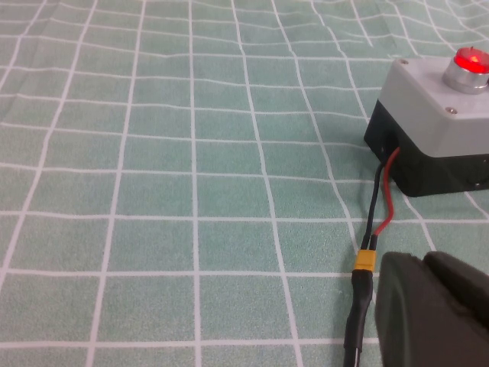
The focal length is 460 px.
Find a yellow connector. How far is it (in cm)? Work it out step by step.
Location: (366, 262)
Edge pixels: (356, 259), (375, 261)
Span in pixels = √((375 − 356)² + (261 − 259)²) = 19 px
Real span ≈ 1.1 cm
Depth = focal length × real span ÷ span in pixels = 460 × 1.1 ÷ 19 = 26.6 cm
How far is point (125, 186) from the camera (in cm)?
29.0
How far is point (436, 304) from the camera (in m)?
0.089
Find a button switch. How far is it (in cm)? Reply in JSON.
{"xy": [471, 60], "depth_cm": 28.8}
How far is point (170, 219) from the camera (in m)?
0.275
